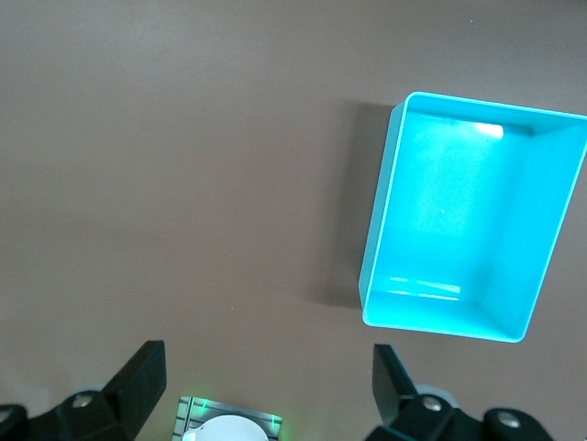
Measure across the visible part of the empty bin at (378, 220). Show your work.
Physical span: about 31.6 cm
Edge pixels: (452, 334), (492, 102)
Span in pixels = sqrt((492 - 452)^2 + (334 - 102)^2) = 235 px
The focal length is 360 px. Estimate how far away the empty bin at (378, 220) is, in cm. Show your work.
Depth = focal length * physical span / span in pixels = 360 * 31.6 / 235 = 48.4 cm
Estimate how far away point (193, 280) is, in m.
0.60
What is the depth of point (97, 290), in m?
0.60
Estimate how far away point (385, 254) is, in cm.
58.3
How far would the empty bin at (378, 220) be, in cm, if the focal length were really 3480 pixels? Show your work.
Depth = focal length * physical span / span in pixels = 3480 * 31.6 / 235 = 467.9 cm
